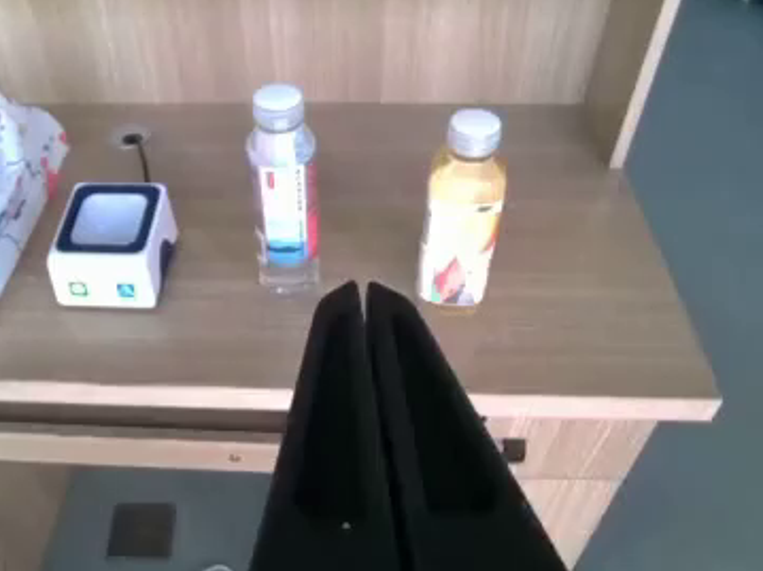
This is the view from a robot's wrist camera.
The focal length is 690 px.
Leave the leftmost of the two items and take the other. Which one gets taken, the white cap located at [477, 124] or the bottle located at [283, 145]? the white cap
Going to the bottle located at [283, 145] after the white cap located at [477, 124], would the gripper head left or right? left
